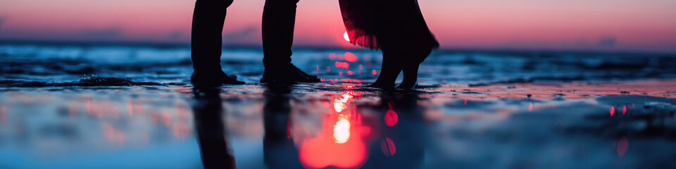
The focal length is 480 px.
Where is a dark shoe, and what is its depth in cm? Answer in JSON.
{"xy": [286, 74], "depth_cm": 239.7}
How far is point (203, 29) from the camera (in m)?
2.13
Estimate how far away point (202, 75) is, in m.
2.18
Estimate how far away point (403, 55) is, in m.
1.98
